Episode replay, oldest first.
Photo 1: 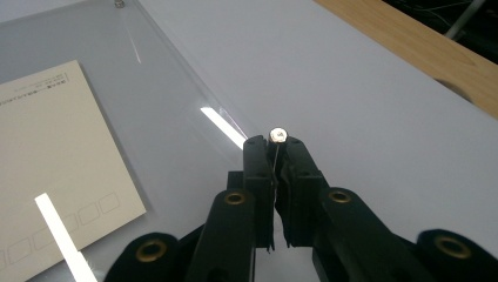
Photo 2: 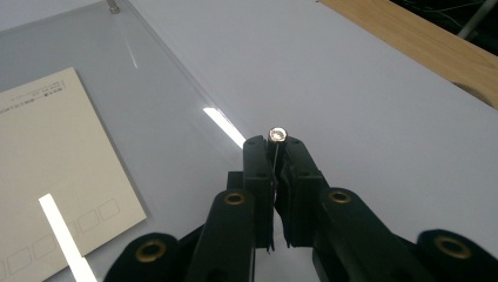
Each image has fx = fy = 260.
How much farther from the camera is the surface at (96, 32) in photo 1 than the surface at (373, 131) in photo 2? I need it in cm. 4 cm.
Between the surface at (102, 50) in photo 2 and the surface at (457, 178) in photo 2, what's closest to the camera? The surface at (457, 178) in photo 2.
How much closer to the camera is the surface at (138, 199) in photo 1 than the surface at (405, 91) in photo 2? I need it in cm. 5 cm.
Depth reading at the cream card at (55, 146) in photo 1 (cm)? 15 cm.
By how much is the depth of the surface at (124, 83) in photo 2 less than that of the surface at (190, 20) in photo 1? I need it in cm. 4 cm.
